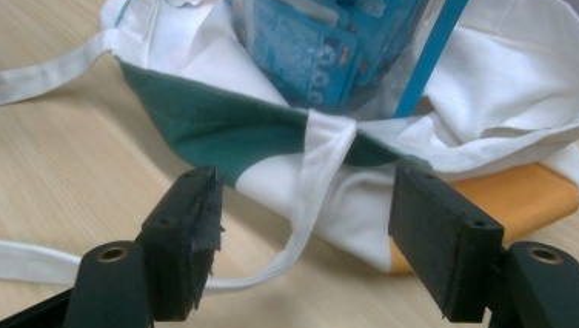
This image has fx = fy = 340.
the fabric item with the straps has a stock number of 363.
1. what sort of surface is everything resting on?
a light wood-look surface
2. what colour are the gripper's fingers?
the gripper's fingers are black.
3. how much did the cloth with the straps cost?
i can't tell what it cost from a photo.
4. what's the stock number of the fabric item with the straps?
363
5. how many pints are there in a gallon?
8 pints
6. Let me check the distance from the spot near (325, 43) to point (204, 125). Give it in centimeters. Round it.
I'd say 8 centimetres.
